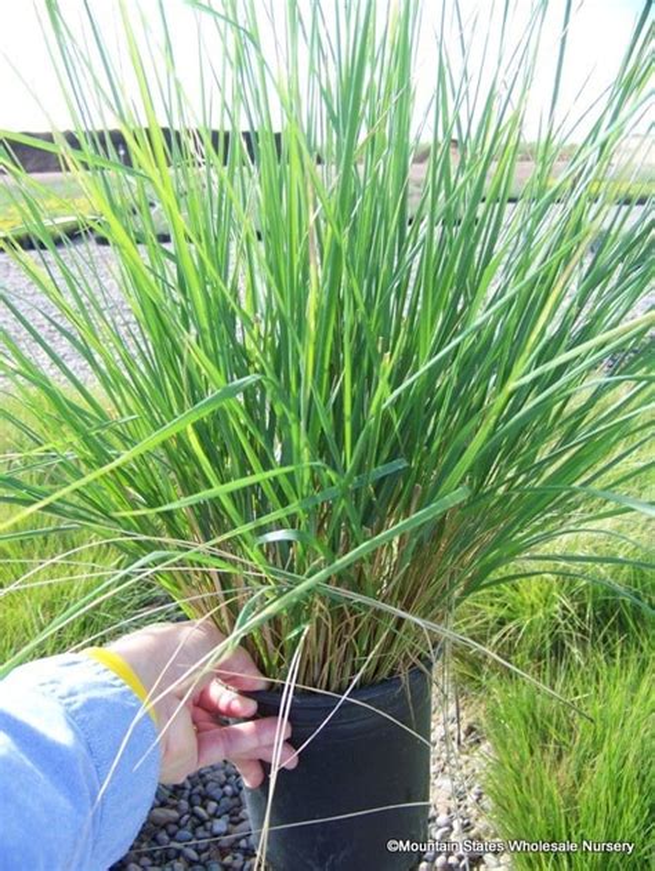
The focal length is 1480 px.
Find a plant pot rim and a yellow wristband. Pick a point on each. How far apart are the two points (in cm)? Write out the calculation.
Plant pot rim: pixel (357, 695), depth ≈ 116.5 cm
Yellow wristband: pixel (122, 672), depth ≈ 108.9 cm
Offset across the image ≈ 17.7 cm
Depth offset = 116.5 - 108.9 = 7.6 cm
Straight-line distance = √(offset across the image² + depth offset²) = √(17.7² + 7.6²) = 19.3 cm
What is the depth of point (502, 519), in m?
1.15
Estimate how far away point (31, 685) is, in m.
1.05
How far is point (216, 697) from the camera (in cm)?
119.6
